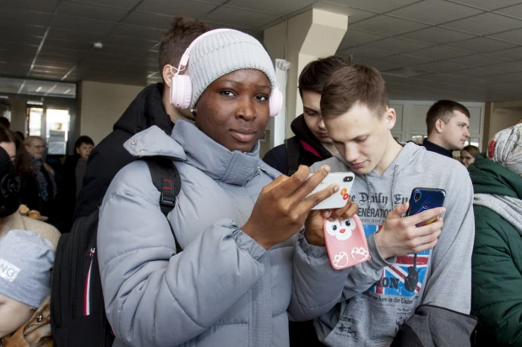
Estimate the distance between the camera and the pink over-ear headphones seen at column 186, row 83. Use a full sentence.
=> From the lens, the pink over-ear headphones seen at column 186, row 83 are about 1.175 meters away.
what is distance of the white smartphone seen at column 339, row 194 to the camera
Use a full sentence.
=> From the look of it, the white smartphone seen at column 339, row 194 is 1.079 meters from the camera.
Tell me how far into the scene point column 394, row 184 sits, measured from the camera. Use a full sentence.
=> The distance between the camera and point column 394, row 184 comes out to 1.318 meters.
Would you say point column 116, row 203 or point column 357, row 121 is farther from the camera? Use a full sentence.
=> Between point column 116, row 203 and point column 357, row 121, the one lying at greater depth is point column 357, row 121.
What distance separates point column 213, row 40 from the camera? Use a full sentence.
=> The distance between the lens and point column 213, row 40 is 1.158 meters.
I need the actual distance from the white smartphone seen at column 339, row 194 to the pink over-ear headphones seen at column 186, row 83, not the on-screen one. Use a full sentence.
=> From the white smartphone seen at column 339, row 194 to the pink over-ear headphones seen at column 186, row 83 it is 0.322 meters.
